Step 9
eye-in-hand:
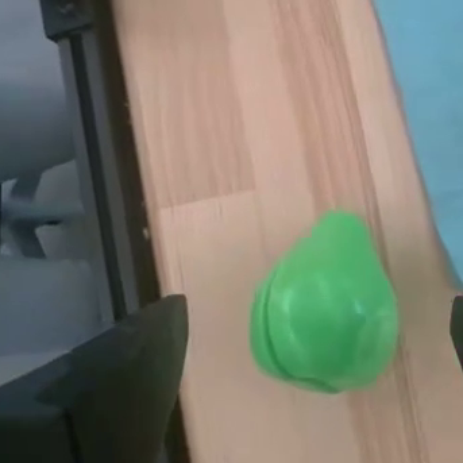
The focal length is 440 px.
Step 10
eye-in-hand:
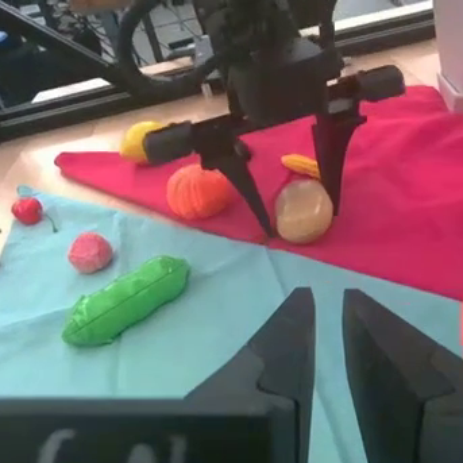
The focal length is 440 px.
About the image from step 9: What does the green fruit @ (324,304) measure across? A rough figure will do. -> 2 inches
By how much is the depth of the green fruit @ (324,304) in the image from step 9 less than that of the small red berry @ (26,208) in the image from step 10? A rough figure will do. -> 11 inches
